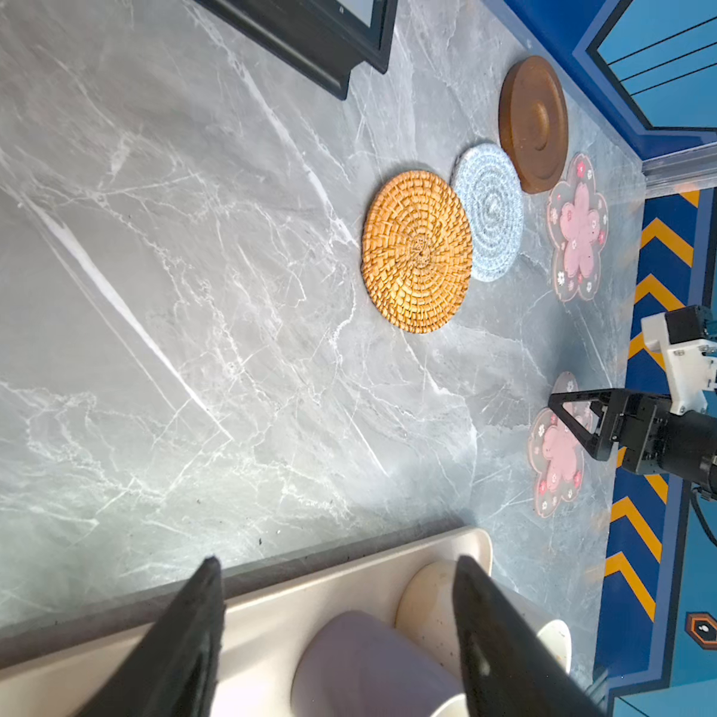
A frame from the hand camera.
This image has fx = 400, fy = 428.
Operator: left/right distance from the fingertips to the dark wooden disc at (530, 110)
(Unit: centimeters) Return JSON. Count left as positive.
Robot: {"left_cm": -18.1}
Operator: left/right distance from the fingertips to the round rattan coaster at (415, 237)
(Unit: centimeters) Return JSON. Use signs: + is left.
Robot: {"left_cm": -5.7}
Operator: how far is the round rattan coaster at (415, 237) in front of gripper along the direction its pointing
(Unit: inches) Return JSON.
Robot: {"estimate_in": 8.9}
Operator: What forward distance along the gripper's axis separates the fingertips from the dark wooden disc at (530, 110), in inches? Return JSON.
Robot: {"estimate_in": 14.1}
